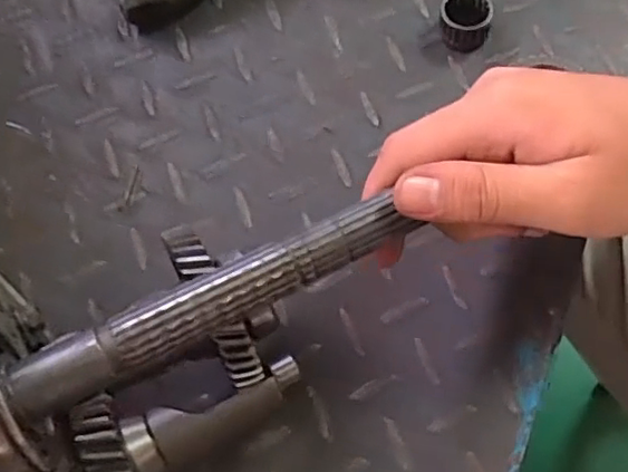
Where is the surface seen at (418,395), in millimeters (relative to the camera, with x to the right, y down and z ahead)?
(50, 74, 317)

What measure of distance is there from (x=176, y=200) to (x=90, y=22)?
0.425 feet

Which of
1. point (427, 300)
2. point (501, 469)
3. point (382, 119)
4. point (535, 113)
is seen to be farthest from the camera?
point (382, 119)

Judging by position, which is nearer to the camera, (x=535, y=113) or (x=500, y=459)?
(x=535, y=113)

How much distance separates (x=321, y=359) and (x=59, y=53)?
23.5 cm

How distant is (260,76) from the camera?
38.8cm

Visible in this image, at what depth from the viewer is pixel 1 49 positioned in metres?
0.412

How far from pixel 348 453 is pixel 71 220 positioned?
0.182m

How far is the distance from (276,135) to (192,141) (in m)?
0.045

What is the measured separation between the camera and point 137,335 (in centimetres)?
23.1

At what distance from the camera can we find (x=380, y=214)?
0.821 ft

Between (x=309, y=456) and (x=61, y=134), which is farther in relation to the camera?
(x=61, y=134)

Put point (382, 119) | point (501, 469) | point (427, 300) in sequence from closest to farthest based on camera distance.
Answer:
1. point (501, 469)
2. point (427, 300)
3. point (382, 119)

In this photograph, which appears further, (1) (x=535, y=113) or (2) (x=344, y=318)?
(2) (x=344, y=318)

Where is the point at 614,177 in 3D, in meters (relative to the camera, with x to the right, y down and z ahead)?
(0.108, -0.021, 0.232)

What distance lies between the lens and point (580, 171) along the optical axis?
23.3 centimetres

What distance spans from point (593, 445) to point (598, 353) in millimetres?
486

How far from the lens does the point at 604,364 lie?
500mm

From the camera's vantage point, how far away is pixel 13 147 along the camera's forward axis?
1.260 ft

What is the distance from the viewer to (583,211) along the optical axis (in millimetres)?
236

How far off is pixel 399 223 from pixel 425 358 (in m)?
0.099

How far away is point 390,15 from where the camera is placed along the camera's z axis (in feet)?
1.300

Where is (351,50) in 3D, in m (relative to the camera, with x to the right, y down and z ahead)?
(0.023, -0.107, 0.389)
